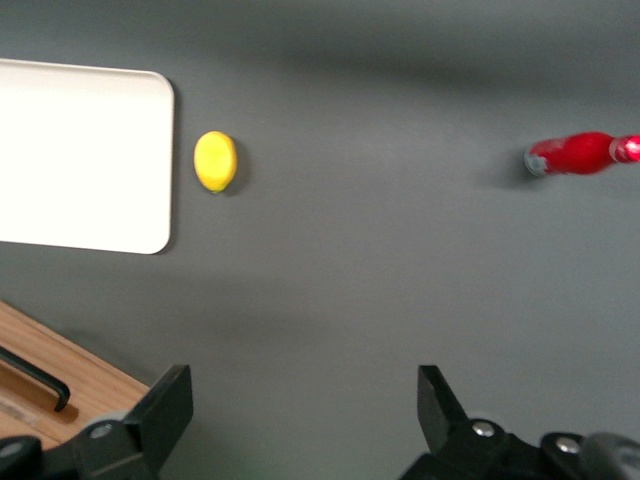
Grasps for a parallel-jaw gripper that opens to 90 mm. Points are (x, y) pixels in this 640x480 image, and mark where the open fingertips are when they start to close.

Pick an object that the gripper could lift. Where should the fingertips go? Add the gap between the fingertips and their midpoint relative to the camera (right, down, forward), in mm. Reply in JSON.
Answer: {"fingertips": [[191, 162], [249, 165]], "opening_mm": 87, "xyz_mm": [-156, -113, 572]}

